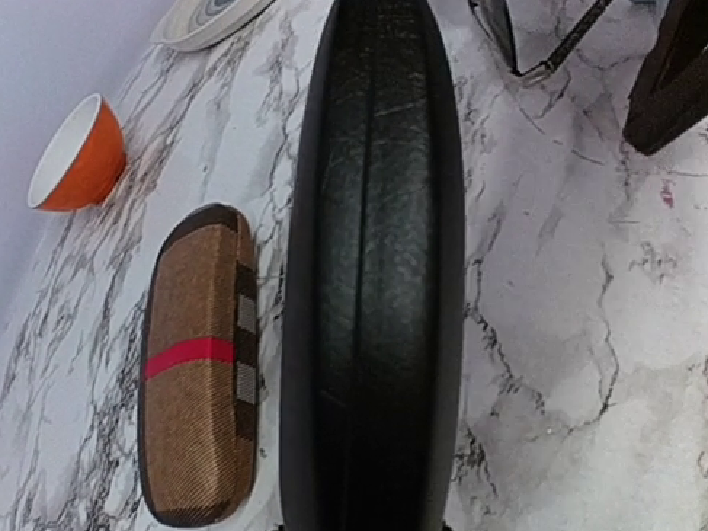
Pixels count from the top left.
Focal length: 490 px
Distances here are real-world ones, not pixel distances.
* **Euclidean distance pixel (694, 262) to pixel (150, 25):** 657 millimeters
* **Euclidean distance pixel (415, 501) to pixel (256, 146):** 273 millimeters
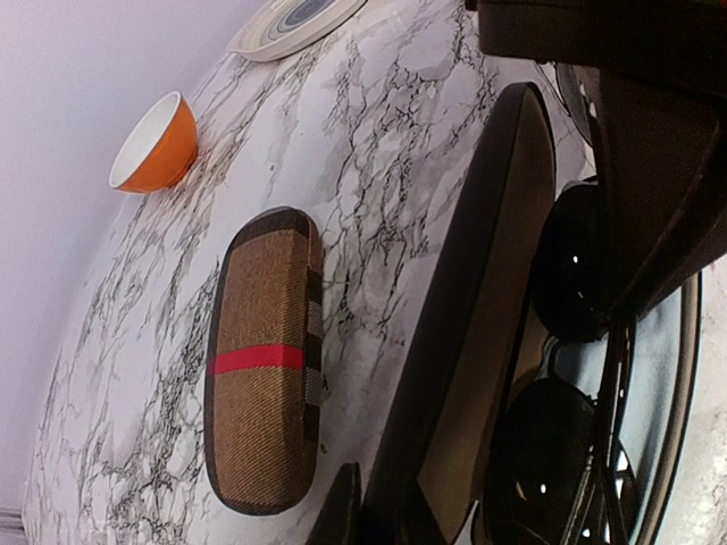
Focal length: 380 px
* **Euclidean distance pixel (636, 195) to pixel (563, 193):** 73 millimeters
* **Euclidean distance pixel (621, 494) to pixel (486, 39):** 130 millimeters
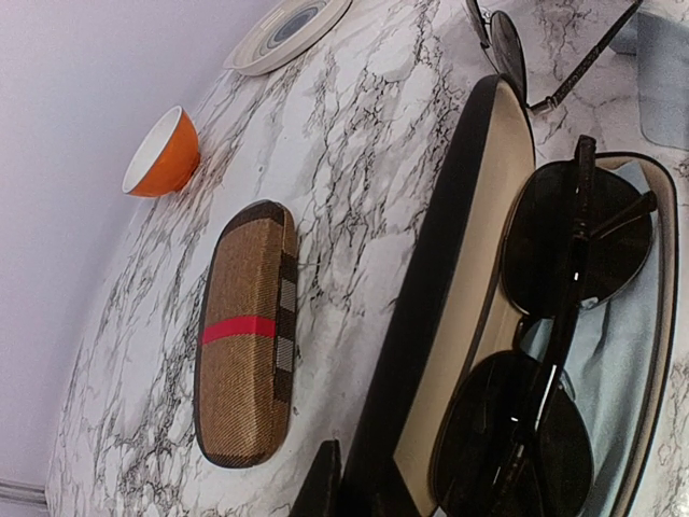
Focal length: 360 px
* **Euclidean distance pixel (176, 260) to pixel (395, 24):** 302 millimeters
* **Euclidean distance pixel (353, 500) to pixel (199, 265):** 263 millimeters
